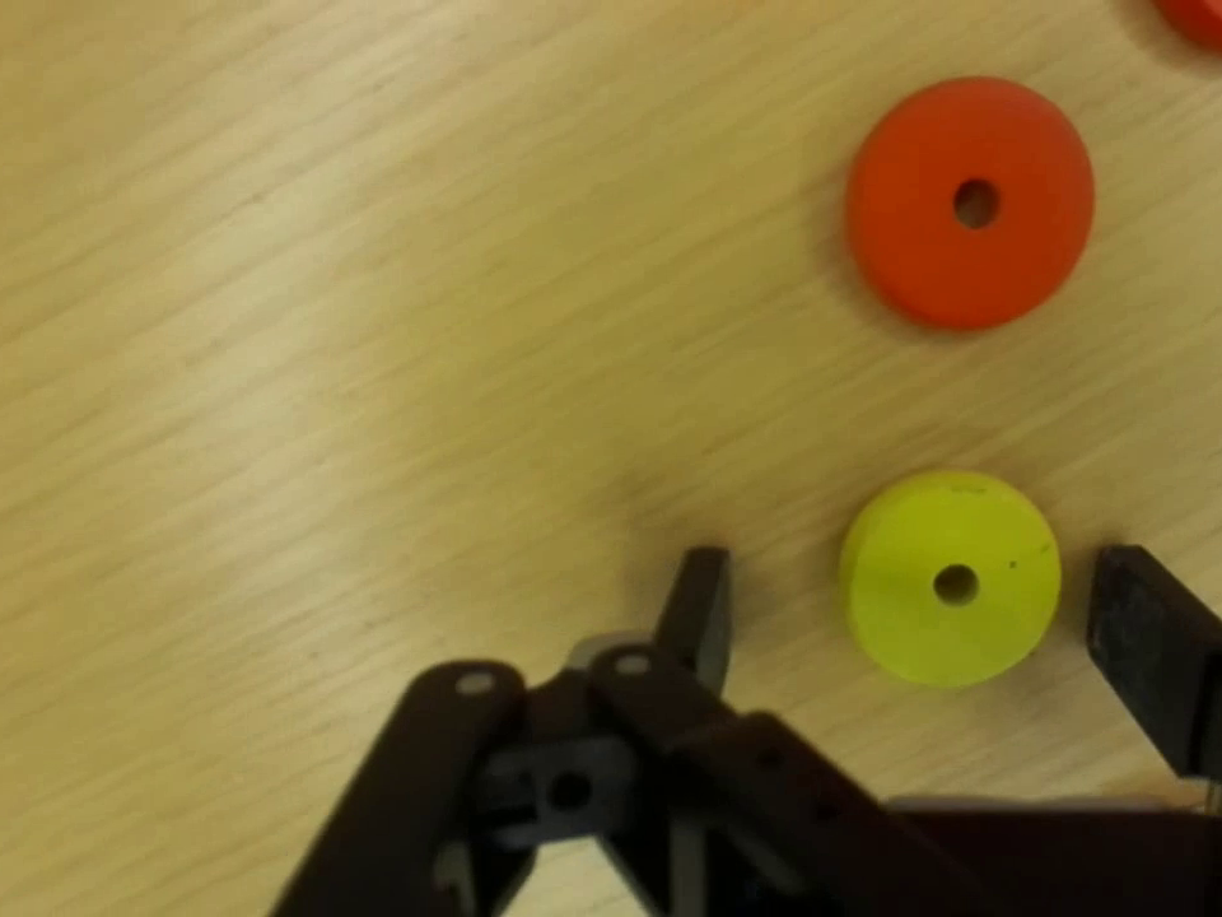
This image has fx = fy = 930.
**Question:** Tell me if the round yellow block at [947, 571] would slide into a 8 centimetres opening without touching the sides. Yes or no?
**Answer:** Yes.

**Question:** Can you measure the round yellow block at [947, 571] to the orange disc at [970, 180] in cm? No need to be exact.
**Answer:** 6 centimetres.

**Question:** Jaw opening for the orange disc at [970, 180] in cm? No need to be exact.
**Answer:** 4 centimetres.

